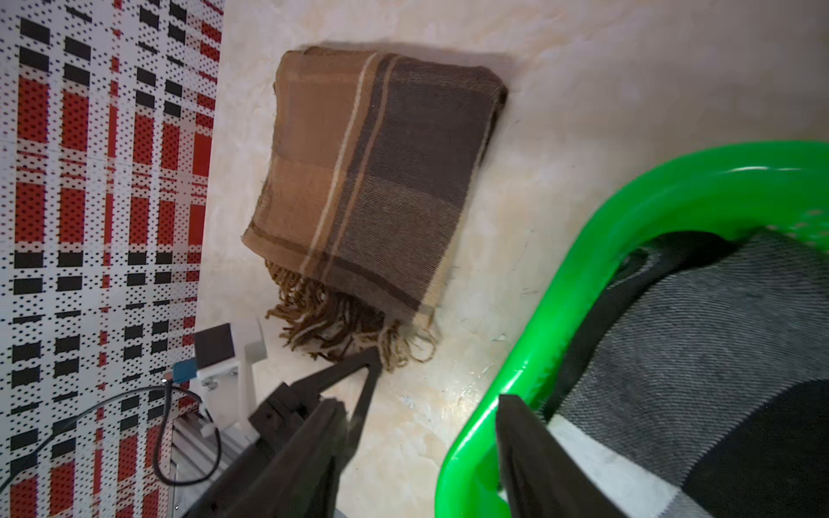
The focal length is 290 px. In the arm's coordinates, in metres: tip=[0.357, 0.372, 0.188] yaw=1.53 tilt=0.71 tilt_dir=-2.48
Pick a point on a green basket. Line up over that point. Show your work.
Green basket: pixel (732, 189)
Where the gripper would land: (514, 333)
Gap right in the picture ≈ 0.106 m
Gap up in the picture ≈ 0.080 m
Picture right, in the arm's axes = (cos(yaw), sin(yaw)) = (cos(1.53), sin(1.53)) = (0.041, 0.999)
Picture up, in the arm's axes = (-sin(yaw), cos(yaw)) = (-0.999, 0.041)
Move = gap right × picture right + gap up × picture up = 0.106 × (0.041, 0.999) + 0.080 × (-0.999, 0.041) = (-0.076, 0.109) m
New position = tip + move = (0.357, 0.372) + (-0.076, 0.109) = (0.281, 0.481) m
Length of the move = √((-0.076)² + 0.109²) = 0.133 m
Lined up to begin with (within 0.02 m)? 0.133 ≥ 0.02, so no
